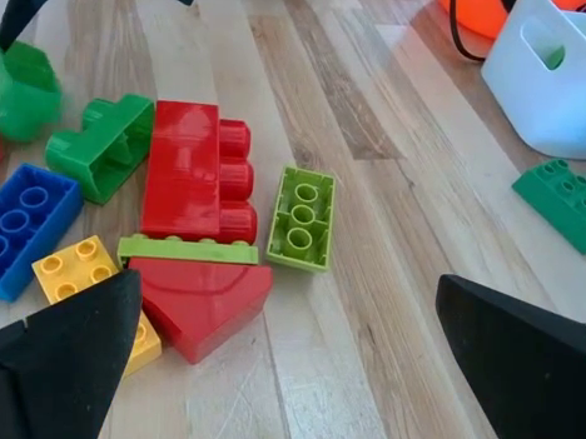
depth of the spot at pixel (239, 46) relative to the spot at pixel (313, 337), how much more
13.9 cm
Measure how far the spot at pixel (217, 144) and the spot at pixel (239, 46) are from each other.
15.7 cm
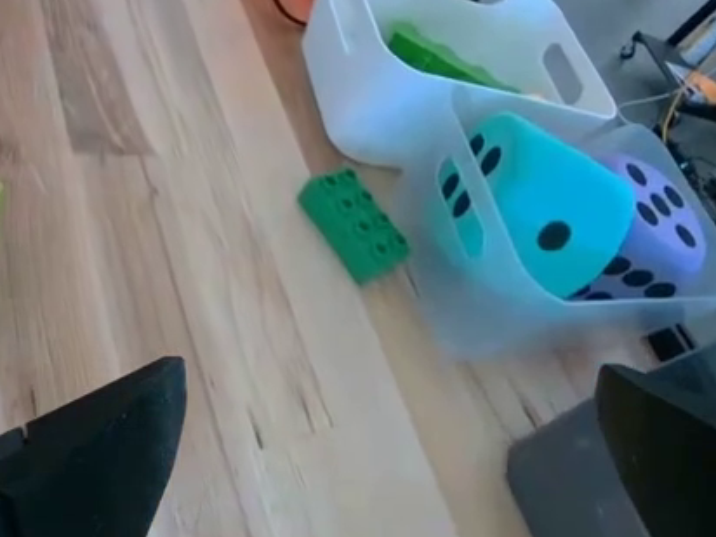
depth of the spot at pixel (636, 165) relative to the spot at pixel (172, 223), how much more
7.4 cm
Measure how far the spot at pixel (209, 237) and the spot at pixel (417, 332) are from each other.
12.6 cm
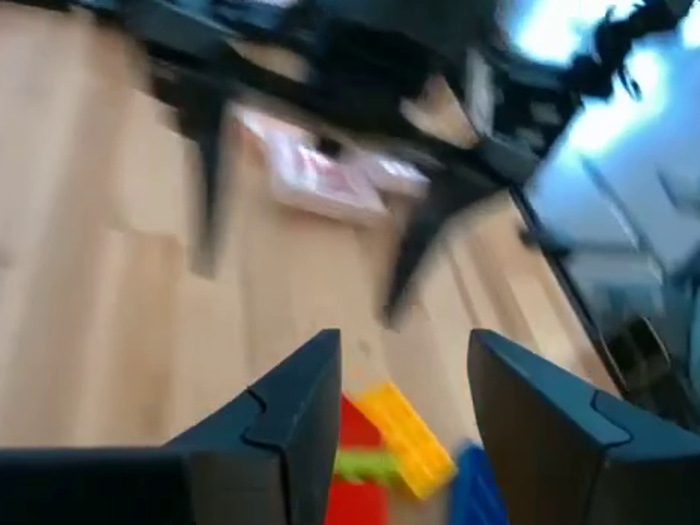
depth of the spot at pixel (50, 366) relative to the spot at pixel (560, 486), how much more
20.3 cm
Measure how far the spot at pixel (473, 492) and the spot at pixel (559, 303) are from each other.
20.4 cm
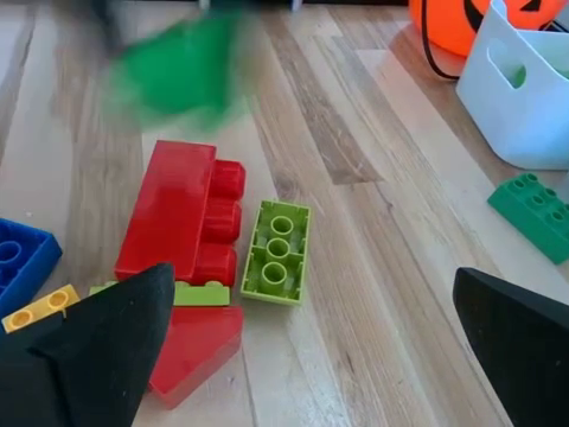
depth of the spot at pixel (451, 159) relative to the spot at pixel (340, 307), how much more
9.8 cm
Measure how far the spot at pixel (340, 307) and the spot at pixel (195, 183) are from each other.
11.1 cm
